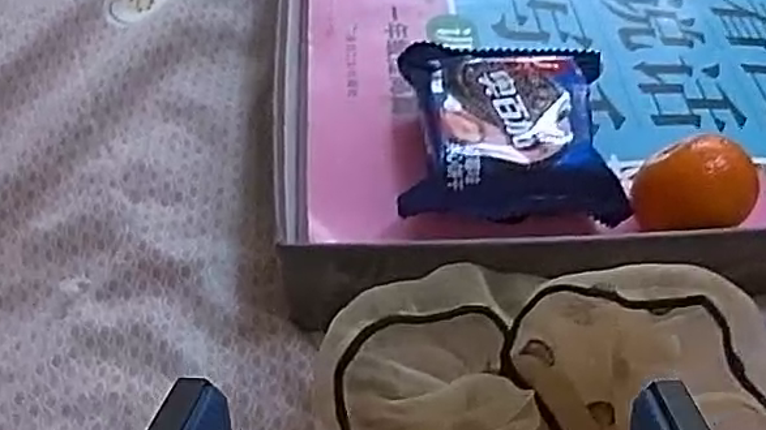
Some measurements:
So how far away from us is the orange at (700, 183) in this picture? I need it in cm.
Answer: roughly 22.2 centimetres
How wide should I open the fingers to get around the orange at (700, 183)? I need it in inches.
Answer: roughly 1.0 inches
